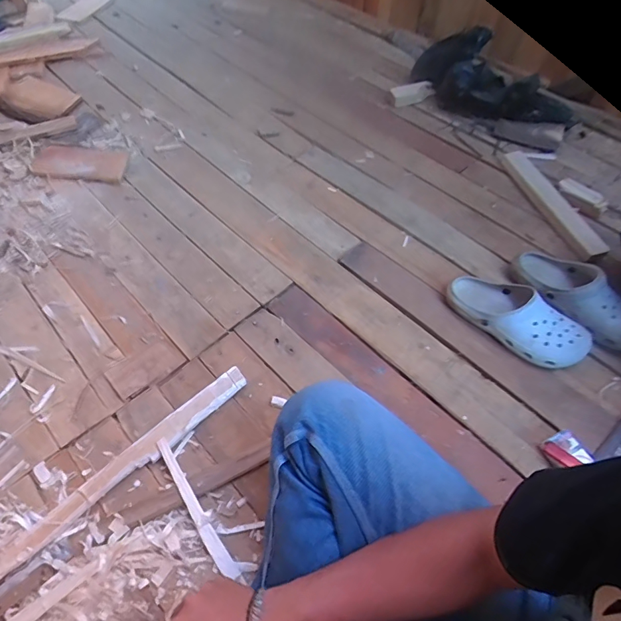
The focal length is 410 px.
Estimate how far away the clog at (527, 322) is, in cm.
80.6
